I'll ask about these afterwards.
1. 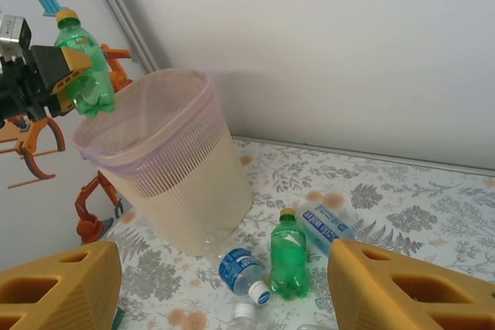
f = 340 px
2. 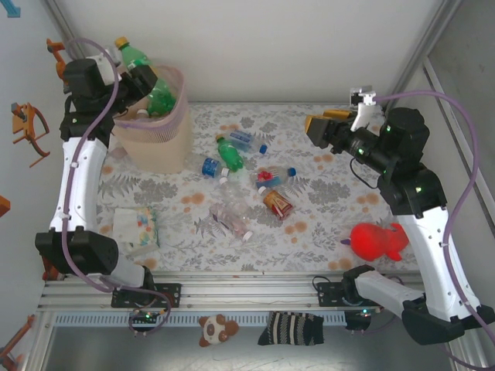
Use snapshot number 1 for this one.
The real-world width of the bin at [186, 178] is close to 224mm.
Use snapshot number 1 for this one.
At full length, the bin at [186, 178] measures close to 371mm.
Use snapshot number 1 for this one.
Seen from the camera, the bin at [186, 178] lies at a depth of 571mm.
